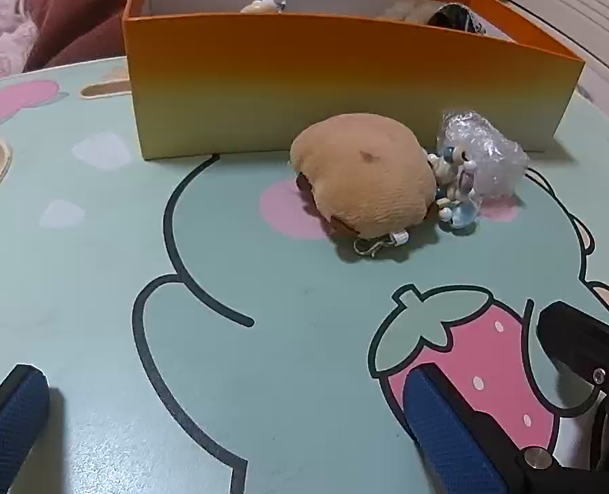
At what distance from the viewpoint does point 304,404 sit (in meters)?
0.113

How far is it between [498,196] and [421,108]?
0.176ft

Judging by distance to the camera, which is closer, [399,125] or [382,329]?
[382,329]

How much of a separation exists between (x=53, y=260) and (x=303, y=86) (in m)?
0.119

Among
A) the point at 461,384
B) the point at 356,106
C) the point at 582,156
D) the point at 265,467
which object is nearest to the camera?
the point at 265,467

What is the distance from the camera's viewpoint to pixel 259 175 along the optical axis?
0.177 m

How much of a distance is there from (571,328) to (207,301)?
0.122 meters

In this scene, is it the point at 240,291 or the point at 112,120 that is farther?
the point at 112,120

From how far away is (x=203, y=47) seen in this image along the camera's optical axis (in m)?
0.140

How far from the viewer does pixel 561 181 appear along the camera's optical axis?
0.216 m

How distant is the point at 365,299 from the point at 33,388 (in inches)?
4.17

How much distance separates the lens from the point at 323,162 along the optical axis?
0.477 ft

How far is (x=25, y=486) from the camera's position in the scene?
0.081 meters

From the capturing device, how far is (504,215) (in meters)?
0.183

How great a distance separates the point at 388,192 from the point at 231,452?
95 millimetres

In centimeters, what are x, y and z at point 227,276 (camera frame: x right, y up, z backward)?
(-2.6, -1.0, -14.0)

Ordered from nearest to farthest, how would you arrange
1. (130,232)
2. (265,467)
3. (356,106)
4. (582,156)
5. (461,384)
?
(265,467) → (461,384) → (130,232) → (356,106) → (582,156)

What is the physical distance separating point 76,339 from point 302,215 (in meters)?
0.094

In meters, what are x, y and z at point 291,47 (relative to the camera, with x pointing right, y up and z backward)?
(-0.003, 0.076, -0.148)

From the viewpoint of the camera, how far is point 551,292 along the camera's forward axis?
0.155m

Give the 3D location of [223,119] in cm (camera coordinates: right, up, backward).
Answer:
(-3.2, 5.3, -16.7)

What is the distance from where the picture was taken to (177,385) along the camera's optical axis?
0.365 feet

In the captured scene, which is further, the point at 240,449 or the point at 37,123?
the point at 37,123
